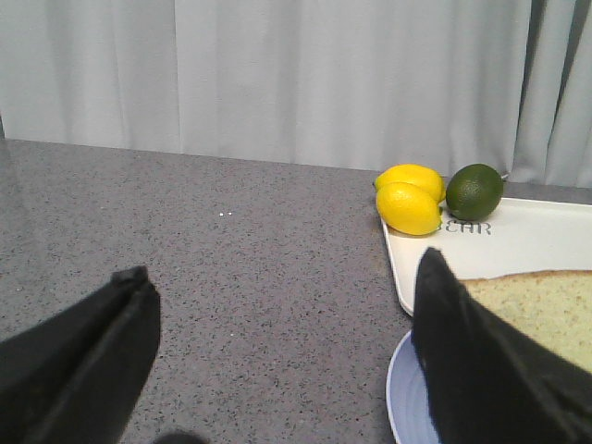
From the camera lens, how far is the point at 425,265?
0.349 ft

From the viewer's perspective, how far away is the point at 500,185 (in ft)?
1.907

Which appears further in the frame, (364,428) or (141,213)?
(141,213)

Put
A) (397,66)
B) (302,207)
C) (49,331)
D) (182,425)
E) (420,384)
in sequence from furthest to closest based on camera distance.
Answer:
(397,66)
(302,207)
(420,384)
(182,425)
(49,331)

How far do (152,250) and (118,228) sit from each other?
6.3cm

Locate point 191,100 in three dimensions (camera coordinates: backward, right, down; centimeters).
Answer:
(-69.6, -16.0, -15.5)

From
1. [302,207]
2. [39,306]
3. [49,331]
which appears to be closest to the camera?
[49,331]

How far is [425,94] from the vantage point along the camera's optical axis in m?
0.680

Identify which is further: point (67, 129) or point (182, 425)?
point (67, 129)

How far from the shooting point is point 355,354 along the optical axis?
38.7 cm

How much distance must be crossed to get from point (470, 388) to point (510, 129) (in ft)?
2.227

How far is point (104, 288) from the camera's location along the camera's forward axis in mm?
88

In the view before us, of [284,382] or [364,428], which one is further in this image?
[284,382]

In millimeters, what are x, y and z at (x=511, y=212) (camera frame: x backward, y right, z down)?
(-630, 296, 15)

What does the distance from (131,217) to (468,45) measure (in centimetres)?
51.2

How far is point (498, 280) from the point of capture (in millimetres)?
377

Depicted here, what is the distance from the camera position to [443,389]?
94mm

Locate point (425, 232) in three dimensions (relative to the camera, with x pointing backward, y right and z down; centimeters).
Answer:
(-54.6, 15.4, 3.7)

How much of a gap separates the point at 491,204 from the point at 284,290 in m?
0.297

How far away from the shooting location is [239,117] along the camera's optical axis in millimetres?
706

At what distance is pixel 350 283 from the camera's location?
18.53 inches

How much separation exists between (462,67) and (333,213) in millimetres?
288
